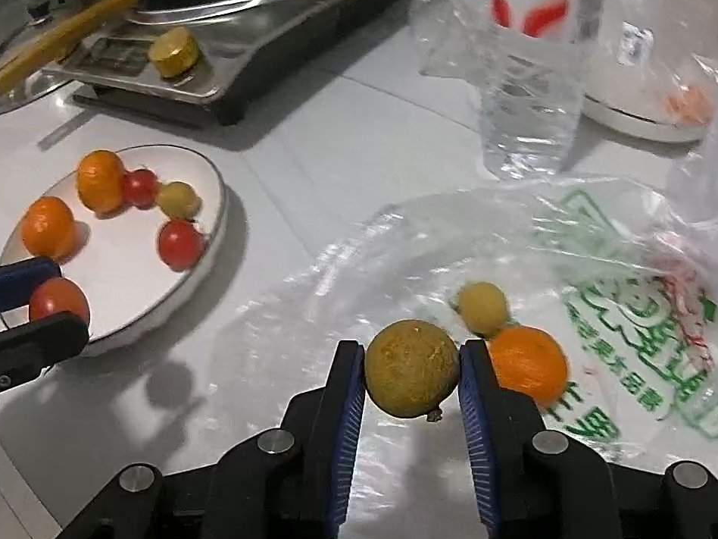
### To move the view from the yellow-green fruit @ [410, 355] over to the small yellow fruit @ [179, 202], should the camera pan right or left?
left

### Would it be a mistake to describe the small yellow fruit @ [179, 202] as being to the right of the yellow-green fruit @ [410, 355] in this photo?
yes

